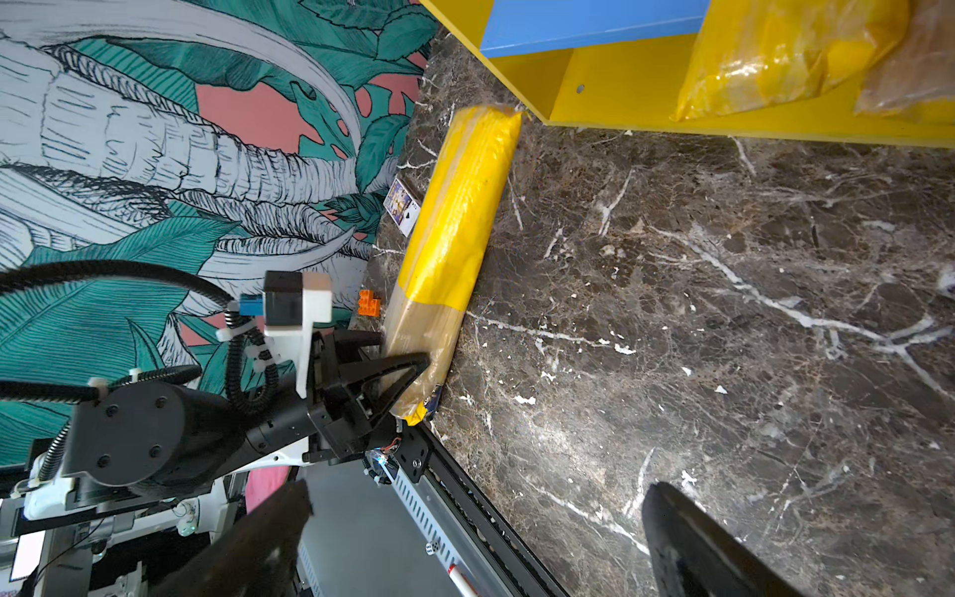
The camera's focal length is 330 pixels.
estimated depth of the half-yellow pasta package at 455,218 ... 10 inches
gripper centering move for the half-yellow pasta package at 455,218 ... 1 inch to the left; 1 inch up
